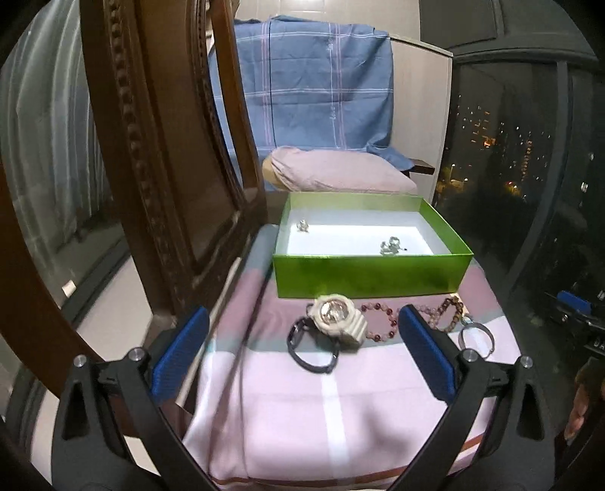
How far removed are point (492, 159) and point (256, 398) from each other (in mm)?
1171

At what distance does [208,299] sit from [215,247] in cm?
5.8

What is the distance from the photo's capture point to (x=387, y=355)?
22.4 centimetres

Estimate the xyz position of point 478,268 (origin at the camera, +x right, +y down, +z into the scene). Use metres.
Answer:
(0.319, 0.052, 0.332)

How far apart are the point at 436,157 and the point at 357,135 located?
0.50m

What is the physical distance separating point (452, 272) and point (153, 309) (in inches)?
13.69

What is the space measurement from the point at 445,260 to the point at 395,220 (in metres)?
0.20

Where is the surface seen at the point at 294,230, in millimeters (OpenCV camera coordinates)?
(-16, -18, 451)

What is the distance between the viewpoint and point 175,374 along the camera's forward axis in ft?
0.23

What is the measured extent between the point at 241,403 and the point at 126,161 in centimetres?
22.2

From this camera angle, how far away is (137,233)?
0.13m

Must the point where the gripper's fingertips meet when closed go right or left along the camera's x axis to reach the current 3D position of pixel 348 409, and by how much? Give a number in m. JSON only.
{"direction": "right", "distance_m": 0.044}

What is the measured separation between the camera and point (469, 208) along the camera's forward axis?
93.8 centimetres

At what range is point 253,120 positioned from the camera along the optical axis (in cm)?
93.8

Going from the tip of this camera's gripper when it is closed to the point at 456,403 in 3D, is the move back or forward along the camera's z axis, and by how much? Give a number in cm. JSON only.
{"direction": "back", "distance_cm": 8.8}

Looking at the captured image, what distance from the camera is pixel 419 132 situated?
40.22 inches

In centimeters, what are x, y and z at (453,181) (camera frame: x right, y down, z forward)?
(83.3, -32.1, 105.9)

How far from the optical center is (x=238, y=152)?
0.35 m

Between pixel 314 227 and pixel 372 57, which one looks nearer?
pixel 314 227

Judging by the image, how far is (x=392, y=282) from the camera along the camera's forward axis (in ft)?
0.93

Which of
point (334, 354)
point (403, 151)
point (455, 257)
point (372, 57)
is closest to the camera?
point (334, 354)

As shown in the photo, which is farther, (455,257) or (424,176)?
(424,176)

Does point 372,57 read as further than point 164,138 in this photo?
Yes

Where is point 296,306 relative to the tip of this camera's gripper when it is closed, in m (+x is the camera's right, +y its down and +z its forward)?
(-0.008, 0.051, 0.160)

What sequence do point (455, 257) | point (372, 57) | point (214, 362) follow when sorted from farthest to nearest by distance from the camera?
point (372, 57) → point (455, 257) → point (214, 362)

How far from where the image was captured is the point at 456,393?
4.9 cm

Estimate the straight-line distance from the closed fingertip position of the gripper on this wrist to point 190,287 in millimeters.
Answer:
104
